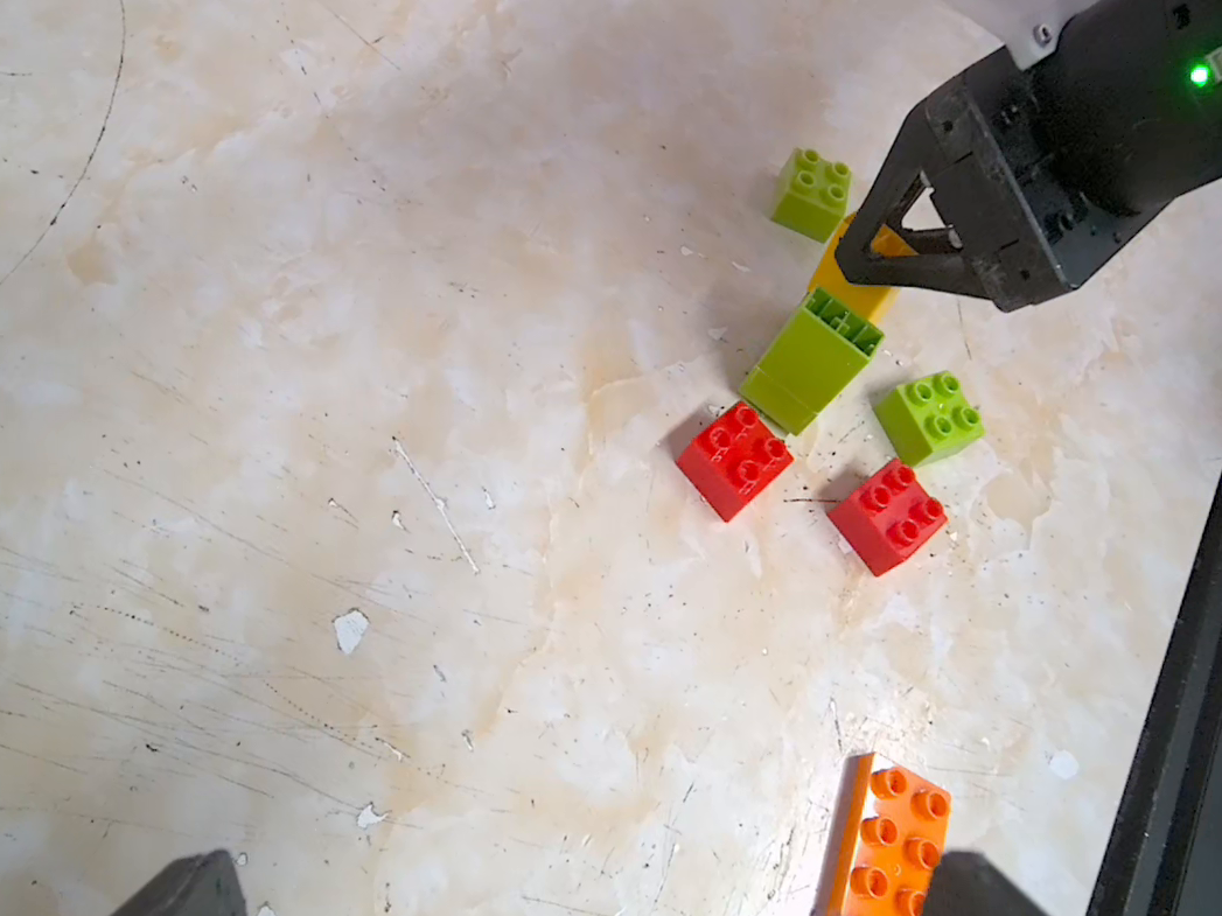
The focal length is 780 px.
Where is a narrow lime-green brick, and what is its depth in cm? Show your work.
Position in the image: (819, 354)
Edge pixels: (767, 416), (851, 311)
Apparent size = sqrt((851 - 767)**2 + (416 - 311)**2) = 134 px
Actual size ~ 5.3 cm
Depth = focal length * actual size / apparent size = 780 * 5.3 / 134 = 30.9 cm
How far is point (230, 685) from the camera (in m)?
0.247
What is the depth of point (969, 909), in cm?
8.7
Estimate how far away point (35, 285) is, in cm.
28.8
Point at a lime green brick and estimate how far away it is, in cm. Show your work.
Position in the image: (928, 417)
Edge pixels: (889, 437), (966, 401)
Apparent size = sqrt((966 - 889)**2 + (437 - 401)**2) = 85 px
Actual size ~ 3.7 cm
Depth = focal length * actual size / apparent size = 780 * 3.7 / 85 = 34.0 cm
